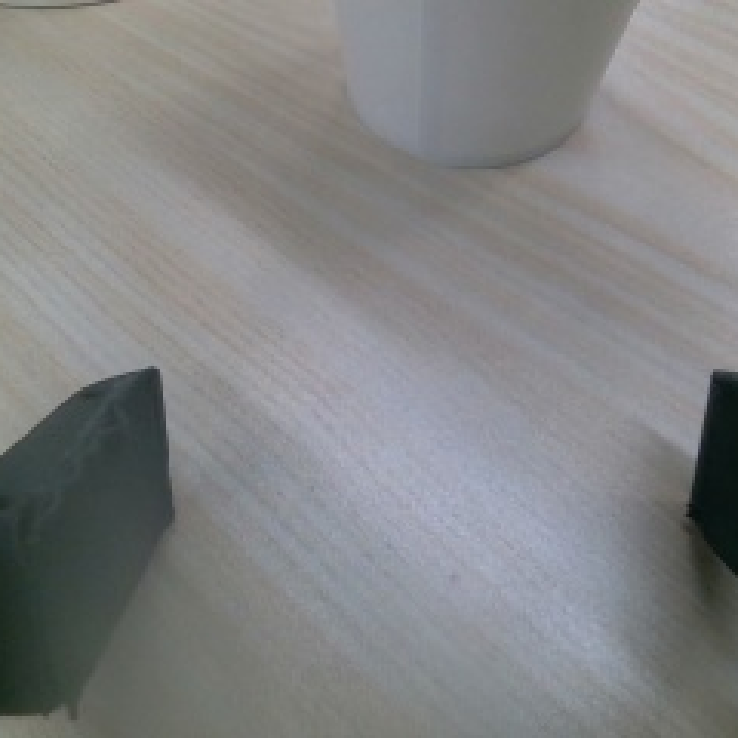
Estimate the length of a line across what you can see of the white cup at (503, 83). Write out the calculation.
Physical span ~ 5.1 cm
Edges: (349, 83), (598, 83)
Span in pixels = 598 - 349 = 249 px
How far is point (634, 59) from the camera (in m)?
0.158
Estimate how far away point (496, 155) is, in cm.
13.8
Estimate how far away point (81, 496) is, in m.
0.068
